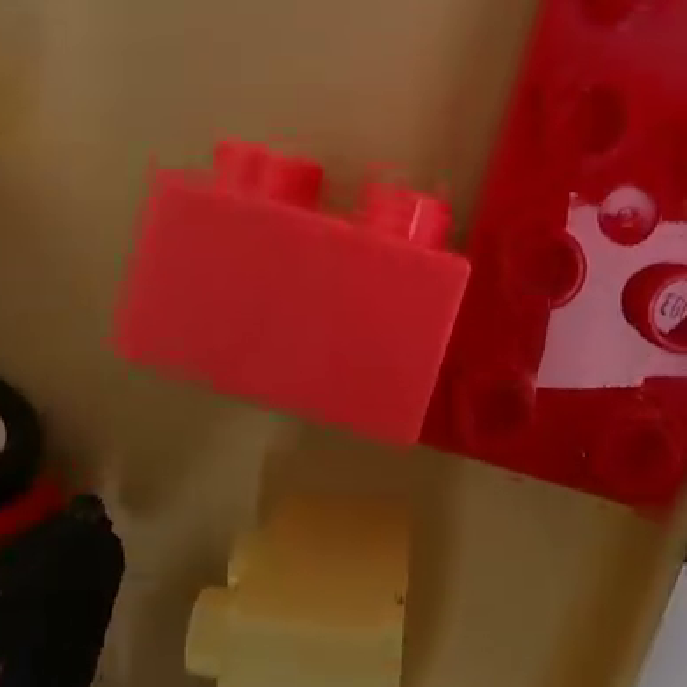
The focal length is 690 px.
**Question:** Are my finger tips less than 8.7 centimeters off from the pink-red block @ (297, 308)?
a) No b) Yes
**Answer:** b

